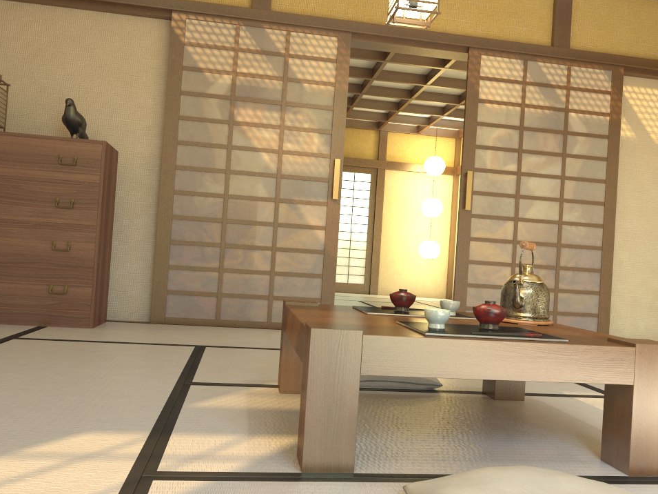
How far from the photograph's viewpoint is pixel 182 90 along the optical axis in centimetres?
446

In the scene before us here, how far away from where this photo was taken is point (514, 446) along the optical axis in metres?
1.81

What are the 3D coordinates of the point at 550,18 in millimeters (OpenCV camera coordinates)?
(1806, -1865, 4977)

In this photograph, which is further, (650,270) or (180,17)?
(650,270)

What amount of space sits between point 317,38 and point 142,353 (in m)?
2.74

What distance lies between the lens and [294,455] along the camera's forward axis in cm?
161

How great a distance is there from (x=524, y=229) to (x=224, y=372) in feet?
9.85

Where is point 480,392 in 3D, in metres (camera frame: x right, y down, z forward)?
(0.65, 0.62, 2.61)

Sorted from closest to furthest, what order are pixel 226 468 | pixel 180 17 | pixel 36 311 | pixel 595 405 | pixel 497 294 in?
pixel 226 468 < pixel 595 405 < pixel 36 311 < pixel 180 17 < pixel 497 294

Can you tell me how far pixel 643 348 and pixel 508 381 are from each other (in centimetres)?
91

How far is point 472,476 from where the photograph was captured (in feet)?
4.27

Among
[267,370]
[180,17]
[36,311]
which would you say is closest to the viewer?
[267,370]

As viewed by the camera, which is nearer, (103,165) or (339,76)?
(103,165)

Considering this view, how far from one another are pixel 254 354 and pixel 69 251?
1.48 m

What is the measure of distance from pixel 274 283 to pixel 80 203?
1438 millimetres

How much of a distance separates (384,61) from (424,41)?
8.27 ft

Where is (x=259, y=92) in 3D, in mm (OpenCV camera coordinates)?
(-514, -1143, 4533)

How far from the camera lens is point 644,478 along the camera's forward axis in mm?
1588

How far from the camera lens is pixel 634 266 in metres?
5.05

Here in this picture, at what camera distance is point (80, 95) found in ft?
14.6

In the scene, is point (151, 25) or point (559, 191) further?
point (559, 191)

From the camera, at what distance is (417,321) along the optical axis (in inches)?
78.3

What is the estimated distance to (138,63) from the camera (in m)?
4.51
